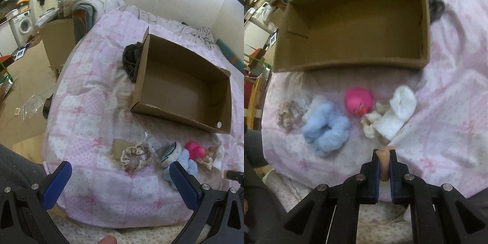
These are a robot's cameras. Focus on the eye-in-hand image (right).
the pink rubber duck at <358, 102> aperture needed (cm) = 5.1
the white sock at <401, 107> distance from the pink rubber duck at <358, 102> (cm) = 7.3
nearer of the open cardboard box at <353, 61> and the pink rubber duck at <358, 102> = open cardboard box
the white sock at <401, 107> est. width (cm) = 4.0
